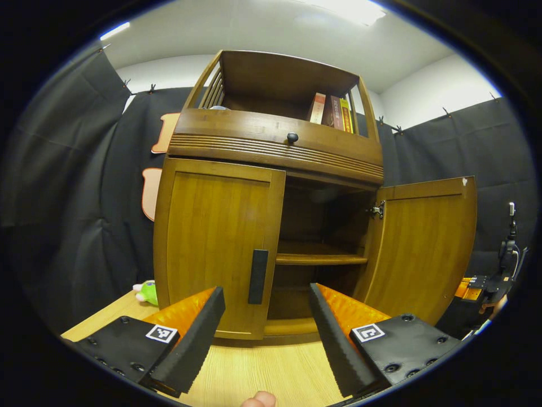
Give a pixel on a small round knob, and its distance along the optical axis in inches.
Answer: [292, 136], 15.4 inches
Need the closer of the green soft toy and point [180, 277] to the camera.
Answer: Point [180, 277].
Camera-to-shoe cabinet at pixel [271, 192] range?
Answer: 15.7 inches.
